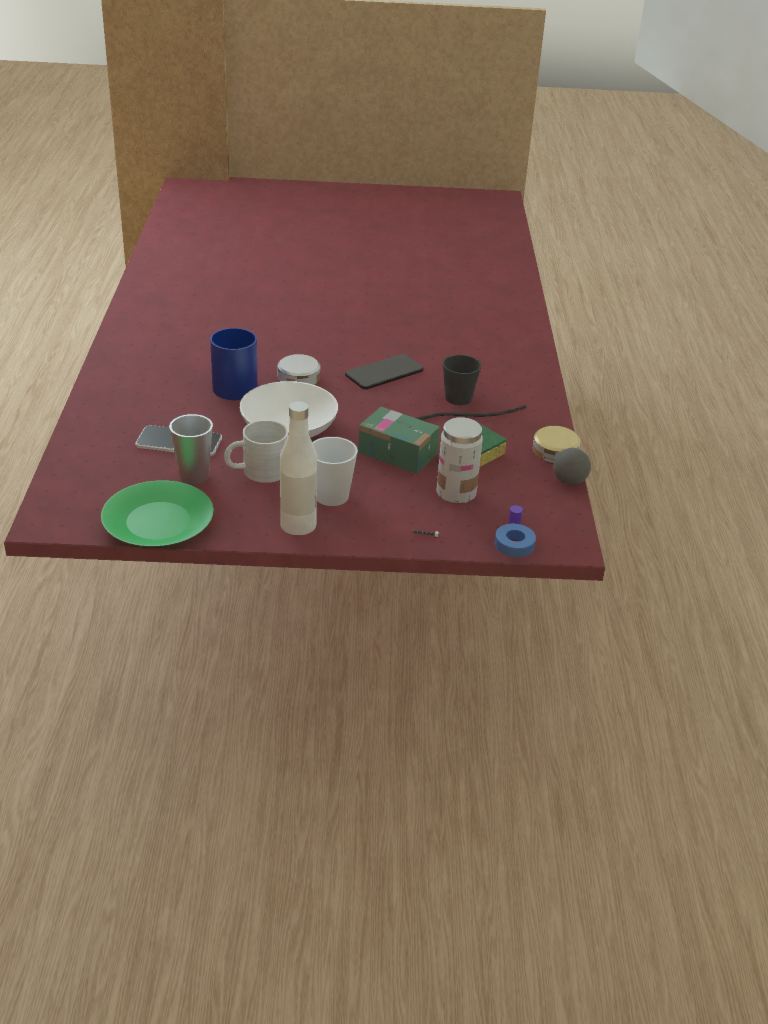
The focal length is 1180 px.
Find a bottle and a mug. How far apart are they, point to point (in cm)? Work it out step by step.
Bottle: pixel (298, 475), depth ≈ 188.2 cm
Mug: pixel (260, 450), depth ≈ 203.1 cm
Difference in the image plane ≈ 9.0 cm
Depth difference = 203.1 − 188.2 = 14.9 cm
Straight-line distance = √(difference in the image plane² + depth difference²) = √(9.0² + 14.9²) = 17.4 cm
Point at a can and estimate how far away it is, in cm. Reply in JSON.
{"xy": [553, 442], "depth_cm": 215.4}
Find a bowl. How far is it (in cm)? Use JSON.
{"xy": [279, 399], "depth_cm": 226.4}
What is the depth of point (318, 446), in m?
2.02
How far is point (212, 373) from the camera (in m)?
2.29
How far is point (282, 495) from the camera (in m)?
1.92
